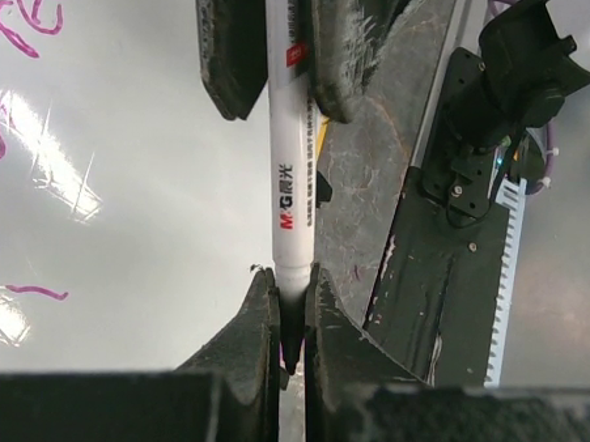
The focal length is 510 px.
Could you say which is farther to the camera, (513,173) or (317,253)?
(513,173)

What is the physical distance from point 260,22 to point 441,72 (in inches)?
19.29

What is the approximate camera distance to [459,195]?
47.6 centimetres

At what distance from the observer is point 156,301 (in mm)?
283

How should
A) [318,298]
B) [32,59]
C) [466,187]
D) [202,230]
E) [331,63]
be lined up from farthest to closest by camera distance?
1. [466,187]
2. [202,230]
3. [32,59]
4. [318,298]
5. [331,63]

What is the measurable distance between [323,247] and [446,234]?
0.406 feet

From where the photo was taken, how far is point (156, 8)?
0.303m

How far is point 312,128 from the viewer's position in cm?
10.6

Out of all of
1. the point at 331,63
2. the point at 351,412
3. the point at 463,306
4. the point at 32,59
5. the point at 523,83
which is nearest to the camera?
the point at 351,412

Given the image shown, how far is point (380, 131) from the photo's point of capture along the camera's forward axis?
19.25 inches

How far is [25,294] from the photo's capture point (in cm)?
22.8

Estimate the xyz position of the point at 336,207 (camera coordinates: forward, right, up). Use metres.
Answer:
(0.441, 0.036, 0.012)

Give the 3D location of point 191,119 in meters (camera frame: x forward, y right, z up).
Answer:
(0.317, -0.064, 0.063)

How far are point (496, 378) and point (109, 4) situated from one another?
1.311 ft

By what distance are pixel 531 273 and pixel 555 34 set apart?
222 mm

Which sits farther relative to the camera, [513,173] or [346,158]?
[513,173]

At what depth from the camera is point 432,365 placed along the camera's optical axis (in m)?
0.412

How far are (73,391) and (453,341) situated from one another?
0.429m

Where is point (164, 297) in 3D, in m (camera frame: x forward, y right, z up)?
(0.287, -0.073, -0.043)

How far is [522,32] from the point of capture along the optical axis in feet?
1.289

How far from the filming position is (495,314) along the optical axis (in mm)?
452

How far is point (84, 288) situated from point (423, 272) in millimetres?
289

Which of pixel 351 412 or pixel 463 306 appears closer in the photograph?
pixel 351 412
